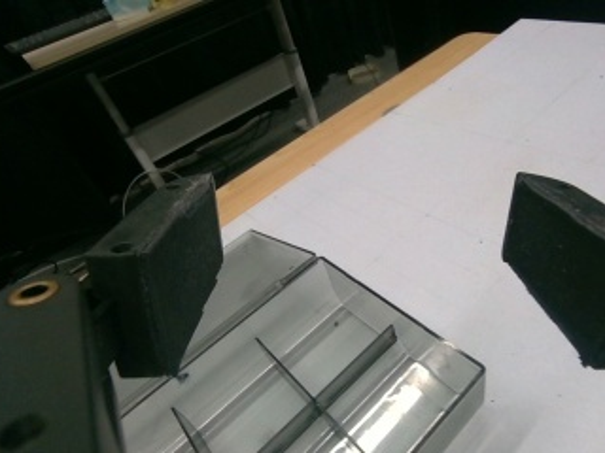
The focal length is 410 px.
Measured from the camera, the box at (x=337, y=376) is 9.0 inches away.
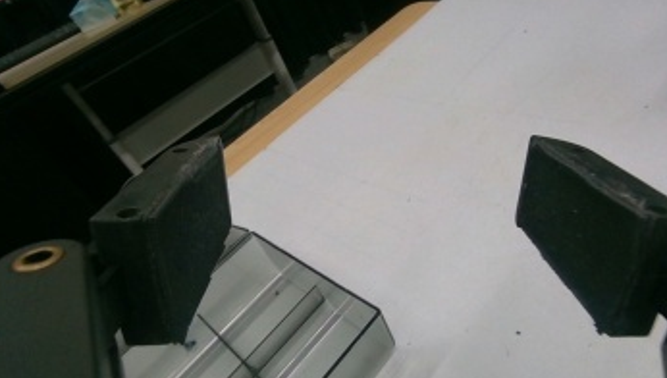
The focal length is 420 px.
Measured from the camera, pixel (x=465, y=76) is 16.9 inches away.
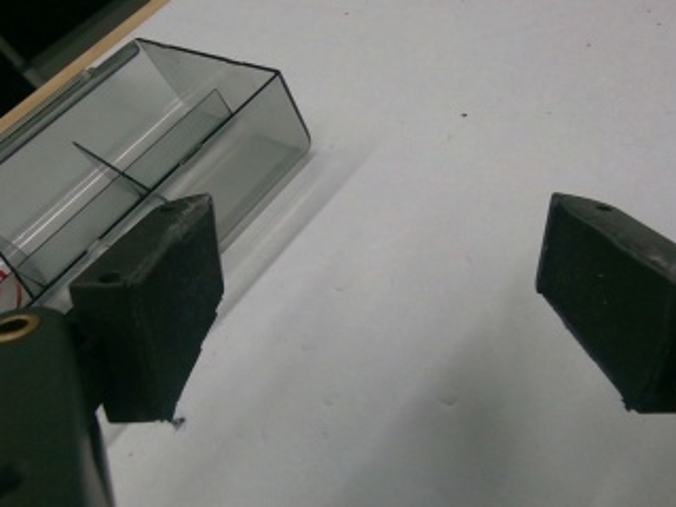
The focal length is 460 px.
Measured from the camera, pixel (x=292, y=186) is 7.9 inches away.
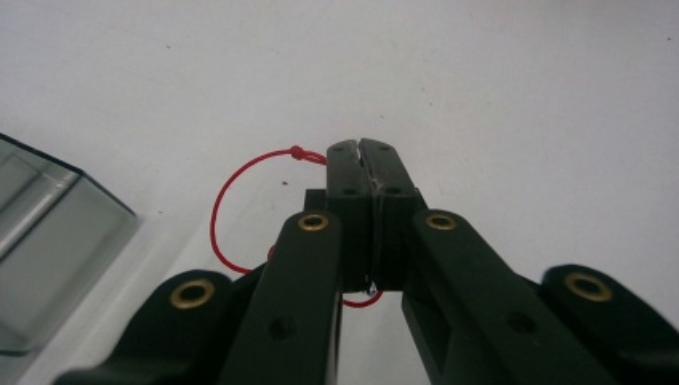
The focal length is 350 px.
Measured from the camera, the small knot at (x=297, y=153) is 6.8 inches away.
